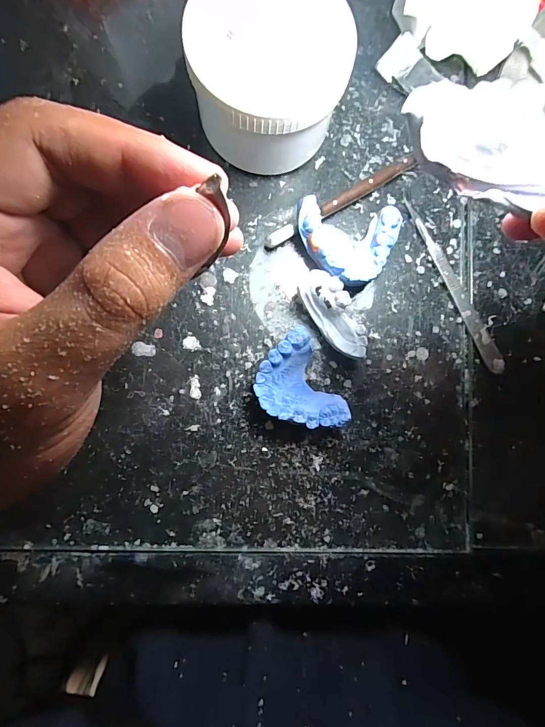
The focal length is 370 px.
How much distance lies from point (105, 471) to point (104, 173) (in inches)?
7.49

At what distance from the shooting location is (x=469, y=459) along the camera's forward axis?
0.254 metres

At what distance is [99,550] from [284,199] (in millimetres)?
264

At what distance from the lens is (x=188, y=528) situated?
237mm

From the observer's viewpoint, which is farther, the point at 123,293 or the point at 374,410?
the point at 374,410

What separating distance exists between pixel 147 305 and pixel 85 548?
0.675ft

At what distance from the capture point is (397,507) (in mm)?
247

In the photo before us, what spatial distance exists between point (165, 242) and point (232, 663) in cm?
26.4

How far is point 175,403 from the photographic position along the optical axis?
0.795ft

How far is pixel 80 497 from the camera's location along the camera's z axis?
23.3 cm

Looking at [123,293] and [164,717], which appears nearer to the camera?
[123,293]

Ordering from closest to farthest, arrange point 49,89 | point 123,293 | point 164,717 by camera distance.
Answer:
1. point 123,293
2. point 164,717
3. point 49,89

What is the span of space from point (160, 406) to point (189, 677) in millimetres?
168

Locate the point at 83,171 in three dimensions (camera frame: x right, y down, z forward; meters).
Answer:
(-0.053, -0.054, 0.103)

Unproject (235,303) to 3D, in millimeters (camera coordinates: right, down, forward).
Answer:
(-25, -41, 251)

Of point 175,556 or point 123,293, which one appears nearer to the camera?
point 123,293

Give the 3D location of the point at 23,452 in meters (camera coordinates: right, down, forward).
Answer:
(-0.073, 0.026, 0.108)

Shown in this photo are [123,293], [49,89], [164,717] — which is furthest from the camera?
[49,89]

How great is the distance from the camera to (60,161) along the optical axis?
10.0cm

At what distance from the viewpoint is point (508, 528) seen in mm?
254

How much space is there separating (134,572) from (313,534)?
4.59 inches

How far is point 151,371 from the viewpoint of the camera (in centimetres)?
24.3

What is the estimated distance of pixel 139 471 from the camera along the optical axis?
0.781ft
